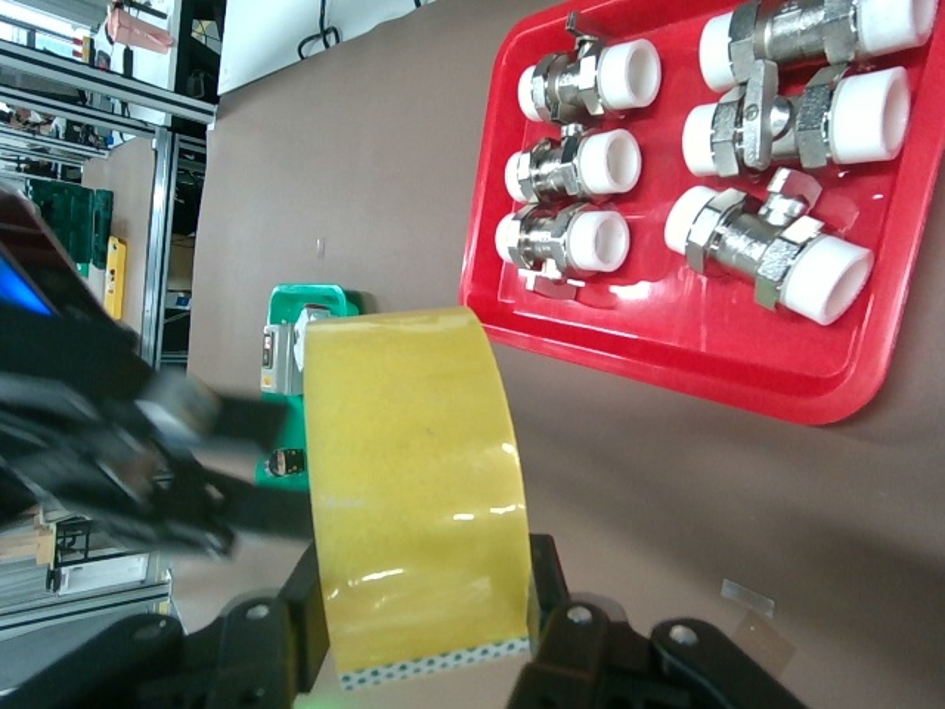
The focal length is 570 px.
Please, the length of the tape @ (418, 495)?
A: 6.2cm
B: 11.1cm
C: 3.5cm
B
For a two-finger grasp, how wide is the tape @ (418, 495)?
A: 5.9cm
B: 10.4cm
A
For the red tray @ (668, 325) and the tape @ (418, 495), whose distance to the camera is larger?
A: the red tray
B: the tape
A
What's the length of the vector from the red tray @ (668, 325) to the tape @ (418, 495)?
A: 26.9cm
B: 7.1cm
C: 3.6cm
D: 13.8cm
A
